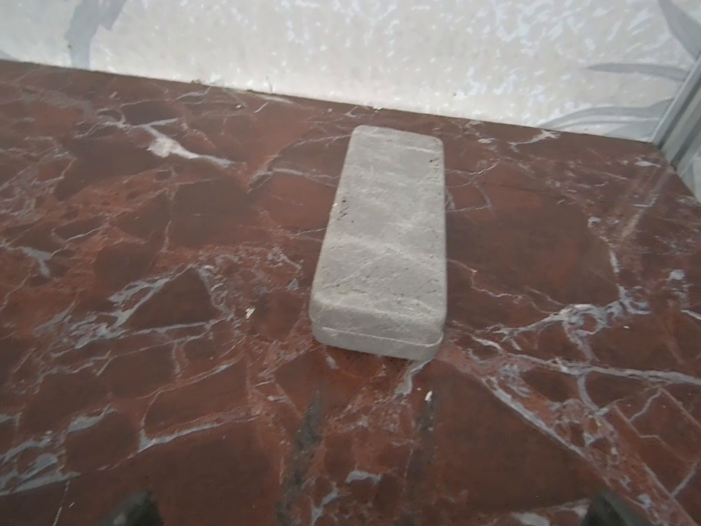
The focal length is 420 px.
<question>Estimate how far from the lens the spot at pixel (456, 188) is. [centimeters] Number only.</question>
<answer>32.6</answer>
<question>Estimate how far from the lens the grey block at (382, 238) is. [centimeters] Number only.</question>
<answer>22.8</answer>
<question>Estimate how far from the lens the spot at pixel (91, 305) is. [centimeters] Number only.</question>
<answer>22.7</answer>
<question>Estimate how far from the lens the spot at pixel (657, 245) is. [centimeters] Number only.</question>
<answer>30.2</answer>
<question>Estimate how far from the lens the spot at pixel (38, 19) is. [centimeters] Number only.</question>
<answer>41.4</answer>
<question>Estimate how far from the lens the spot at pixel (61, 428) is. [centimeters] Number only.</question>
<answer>18.4</answer>
